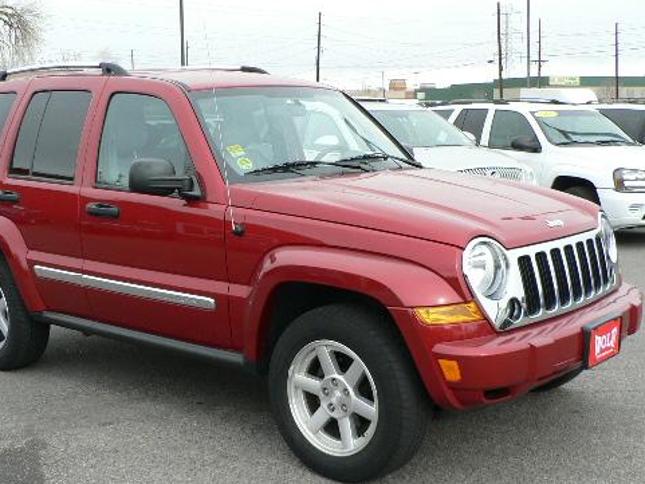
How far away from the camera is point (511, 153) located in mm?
12270

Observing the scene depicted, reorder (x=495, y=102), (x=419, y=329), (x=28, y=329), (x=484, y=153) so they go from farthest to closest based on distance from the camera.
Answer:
(x=495, y=102), (x=484, y=153), (x=28, y=329), (x=419, y=329)

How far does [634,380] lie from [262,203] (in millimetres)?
2666

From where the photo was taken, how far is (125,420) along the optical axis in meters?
5.01

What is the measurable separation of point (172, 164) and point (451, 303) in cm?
172

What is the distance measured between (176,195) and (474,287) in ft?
5.34

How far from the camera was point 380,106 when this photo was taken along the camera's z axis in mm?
12266

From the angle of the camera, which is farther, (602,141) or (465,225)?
(602,141)

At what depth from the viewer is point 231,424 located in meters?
4.93

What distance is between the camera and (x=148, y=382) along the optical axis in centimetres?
572

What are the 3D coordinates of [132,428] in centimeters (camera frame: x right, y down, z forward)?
(-99, 97, 488)

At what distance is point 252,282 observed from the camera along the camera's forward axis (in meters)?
4.34

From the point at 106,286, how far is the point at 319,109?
61.4 inches

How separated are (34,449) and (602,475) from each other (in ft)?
8.75

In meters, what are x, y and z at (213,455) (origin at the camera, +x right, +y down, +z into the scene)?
(-0.52, 1.02, 4.49)

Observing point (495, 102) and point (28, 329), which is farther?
point (495, 102)

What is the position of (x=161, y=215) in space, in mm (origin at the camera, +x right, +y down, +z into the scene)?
(-804, -134, 4698)

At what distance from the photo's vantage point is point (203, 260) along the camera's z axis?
4.55 m

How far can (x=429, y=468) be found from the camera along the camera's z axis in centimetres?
431

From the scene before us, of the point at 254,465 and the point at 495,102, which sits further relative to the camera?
the point at 495,102

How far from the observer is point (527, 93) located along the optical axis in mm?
39154

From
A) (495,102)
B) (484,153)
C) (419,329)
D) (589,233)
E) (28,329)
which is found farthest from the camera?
(495,102)

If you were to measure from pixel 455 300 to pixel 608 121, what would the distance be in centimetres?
990
